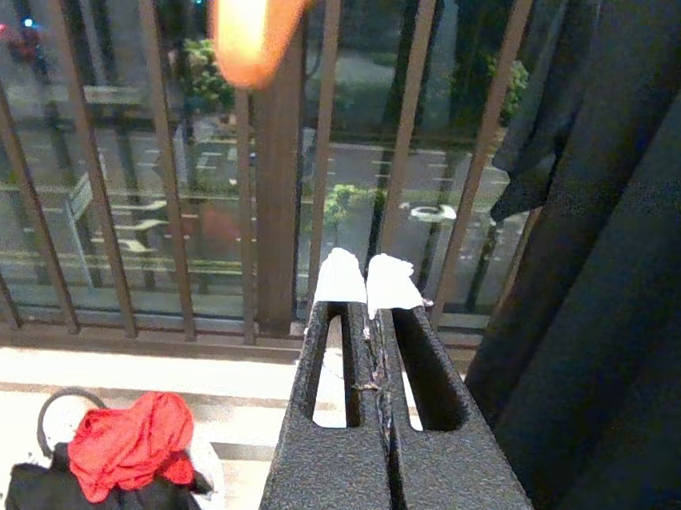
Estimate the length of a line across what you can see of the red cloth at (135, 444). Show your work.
Physical size ≈ 20.4 cm
Edges: (70, 457), (192, 433)
Apparent size = √((192 - 70)² + (457 - 433)²) = 124 px
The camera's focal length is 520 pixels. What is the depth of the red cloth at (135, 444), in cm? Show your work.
Distance = focal length · physical size / apparent size = 520 · 20.4 / 124 = 85.5 cm
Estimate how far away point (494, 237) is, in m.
0.966
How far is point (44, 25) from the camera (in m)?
0.771
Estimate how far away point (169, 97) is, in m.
0.836
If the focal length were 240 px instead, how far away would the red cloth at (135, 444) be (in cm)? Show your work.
Distance = focal length · physical size / apparent size = 240 · 20.4 / 124 = 39.5 cm
